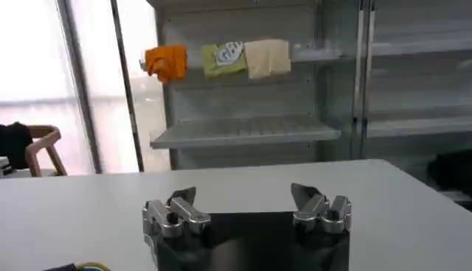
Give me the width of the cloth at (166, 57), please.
19 cm.

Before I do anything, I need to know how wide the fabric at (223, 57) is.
18 cm.

